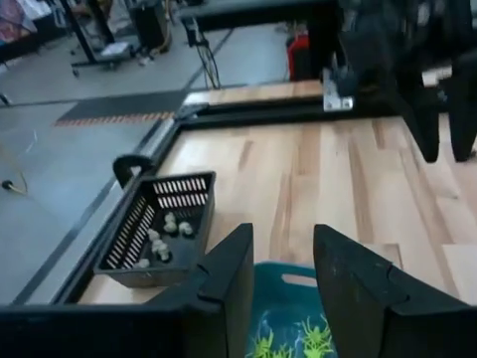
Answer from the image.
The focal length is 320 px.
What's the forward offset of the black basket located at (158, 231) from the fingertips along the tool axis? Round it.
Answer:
Roughly 0.29 metres
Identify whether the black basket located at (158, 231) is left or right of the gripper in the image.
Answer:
Left
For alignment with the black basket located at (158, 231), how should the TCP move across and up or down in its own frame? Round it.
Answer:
Left by 0.14 metres / down by 0.15 metres
